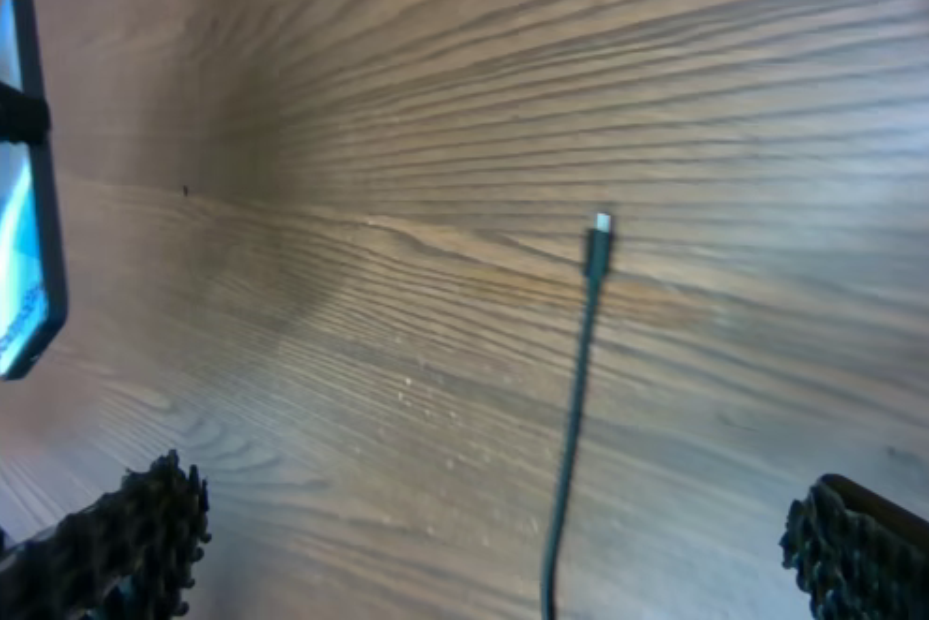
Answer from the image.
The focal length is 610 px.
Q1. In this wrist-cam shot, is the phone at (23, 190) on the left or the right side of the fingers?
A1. left

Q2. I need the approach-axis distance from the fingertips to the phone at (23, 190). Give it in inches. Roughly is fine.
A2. 6

